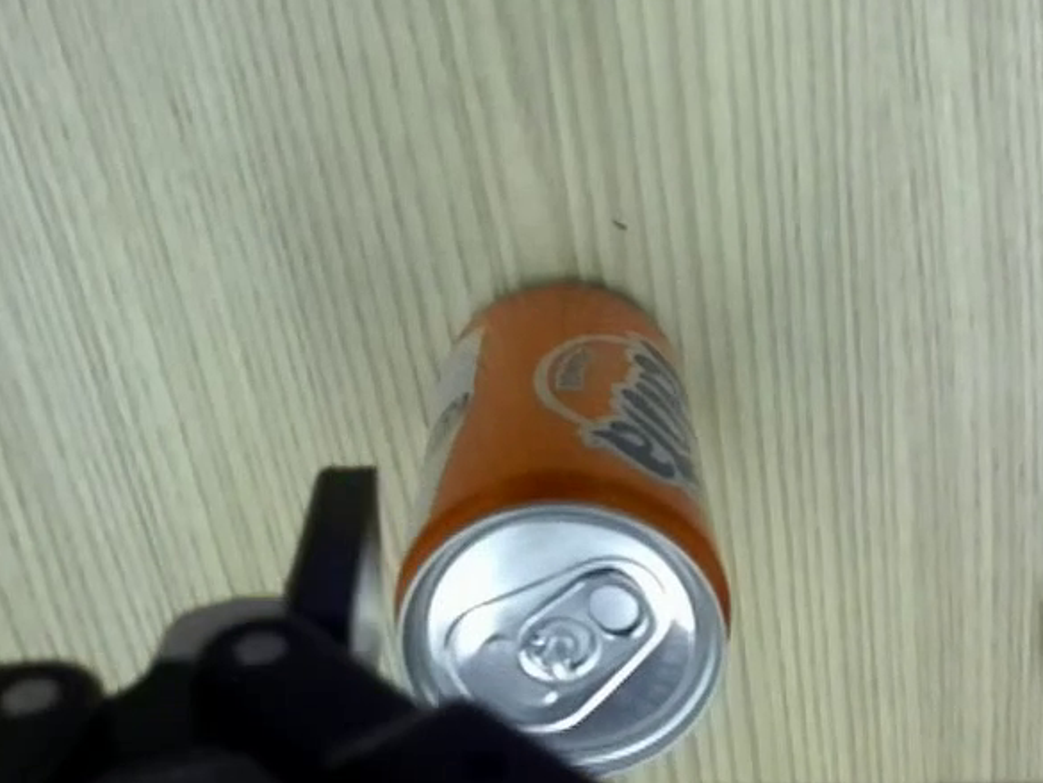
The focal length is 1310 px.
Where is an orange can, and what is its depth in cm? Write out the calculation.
Location: (566, 582)
Opposite edges: (422, 497), (717, 549)
Apparent size = sqrt((717 - 422)**2 + (549 - 497)**2) = 300 px
Physical size ~ 5.0 cm
Distance = focal length * physical size / apparent size = 1310 * 5.0 / 300 = 21.8 cm
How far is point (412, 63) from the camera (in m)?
0.281
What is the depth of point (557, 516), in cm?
20.5
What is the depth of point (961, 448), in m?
0.308
